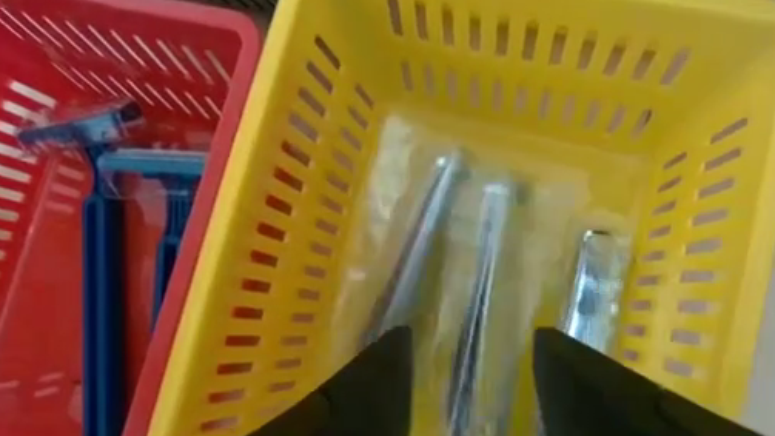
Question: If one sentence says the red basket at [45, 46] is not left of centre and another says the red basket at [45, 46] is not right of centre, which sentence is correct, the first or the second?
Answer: The second

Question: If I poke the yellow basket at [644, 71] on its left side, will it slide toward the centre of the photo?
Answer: No

